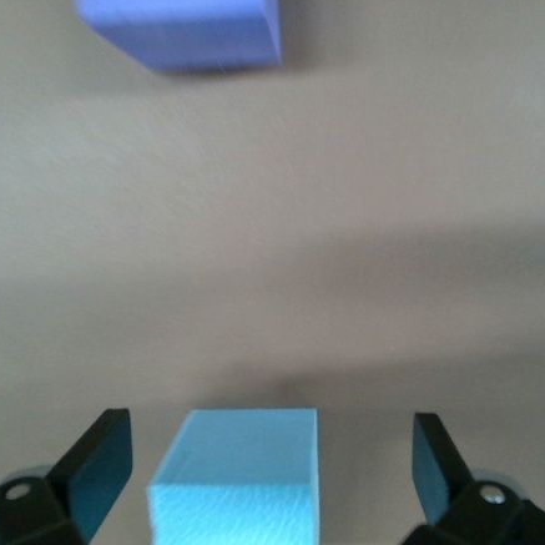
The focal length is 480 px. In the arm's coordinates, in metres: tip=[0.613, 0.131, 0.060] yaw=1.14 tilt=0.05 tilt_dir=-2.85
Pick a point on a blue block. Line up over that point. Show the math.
Blue block: pixel (238, 475)
Going straight down, the gripper lands at: (289, 365)
Offset right in the picture ≈ -0.014 m
Offset up in the picture ≈ -0.020 m
Picture right, in the arm's axes = (cos(yaw), sin(yaw)) = (cos(1.14), sin(1.14)) = (0.418, 0.909)
Picture up, in the arm's axes = (-sin(yaw), cos(yaw)) = (-0.909, 0.418)
Move = offset right * picture right + offset up * picture up = -0.014 * (0.418, 0.909) + (-0.020) * (-0.909, 0.418) = (0.012, -0.021) m
New position = tip + move = (0.613, 0.131) + (0.012, -0.021) = (0.625, 0.110) m
Distance to move = sqrt(0.012^2 + (-0.021)^2) = 0.024 m
Lined up already (within 0.02 m)? 0.024 >= 0.02, so no
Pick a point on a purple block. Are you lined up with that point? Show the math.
Purple block: pixel (181, 1)
Going straight down, the gripper lands at: (289, 365)
Offset right in the picture ≈ -0.027 m
Offset up in the picture ≈ 0.138 m
Picture right, in the arm's axes = (cos(yaw), sin(yaw)) = (cos(1.14), sin(1.14)) = (0.418, 0.909)
Picture up, in the arm's axes = (-sin(yaw), cos(yaw)) = (-0.909, 0.418)
Move = offset right * picture right + offset up * picture up = -0.027 * (0.418, 0.909) + 0.138 * (-0.909, 0.418) = (-0.137, 0.033) m
New position = tip + move = (0.613, 0.131) + (-0.137, 0.033) = (0.476, 0.164) m
Distance to move = sqrt((-0.137)^2 + 0.033^2) = 0.141 m
Lined up (within 0.02 m)? 0.141 >= 0.02, so no
